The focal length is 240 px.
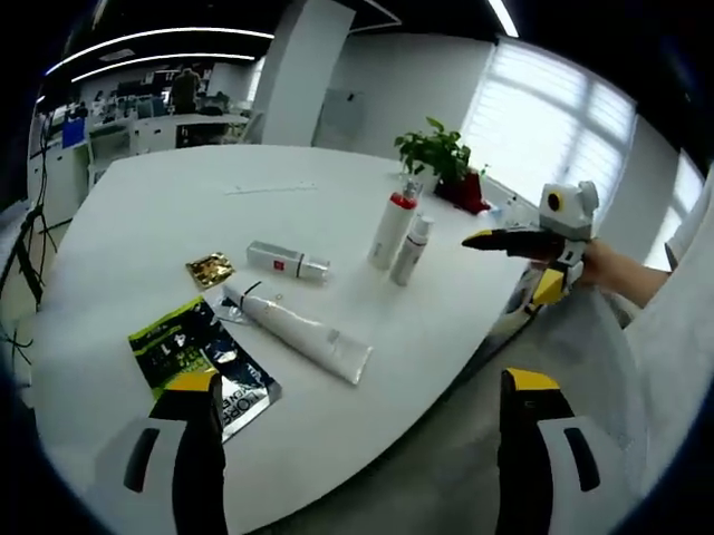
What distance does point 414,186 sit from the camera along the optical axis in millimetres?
345

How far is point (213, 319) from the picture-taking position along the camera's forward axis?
23.2 cm

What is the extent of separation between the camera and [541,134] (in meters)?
1.585

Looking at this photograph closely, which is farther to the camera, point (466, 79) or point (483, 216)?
point (466, 79)

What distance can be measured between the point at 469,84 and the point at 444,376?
295.5 centimetres

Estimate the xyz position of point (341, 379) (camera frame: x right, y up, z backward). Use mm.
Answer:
(-22, -119, -233)

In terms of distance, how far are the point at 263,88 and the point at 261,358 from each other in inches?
125.86

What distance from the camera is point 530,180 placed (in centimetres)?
184.5

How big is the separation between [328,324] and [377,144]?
3.181 m

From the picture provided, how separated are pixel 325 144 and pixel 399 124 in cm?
140.3

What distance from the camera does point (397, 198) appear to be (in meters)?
0.357

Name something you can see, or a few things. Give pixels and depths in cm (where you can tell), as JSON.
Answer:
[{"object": "gold sachet", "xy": [209, 269], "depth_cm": 28.8}, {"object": "counter", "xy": [145, 212]}, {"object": "potted plant", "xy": [437, 156], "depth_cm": 92.2}]

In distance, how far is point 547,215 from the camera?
0.799 feet

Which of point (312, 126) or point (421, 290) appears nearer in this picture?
point (421, 290)

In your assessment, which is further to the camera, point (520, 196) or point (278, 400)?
point (520, 196)

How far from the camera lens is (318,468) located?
0.487 ft

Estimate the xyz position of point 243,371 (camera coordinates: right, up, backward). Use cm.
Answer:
(-11.8, -10.3, -19.9)

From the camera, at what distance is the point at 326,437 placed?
17.6cm
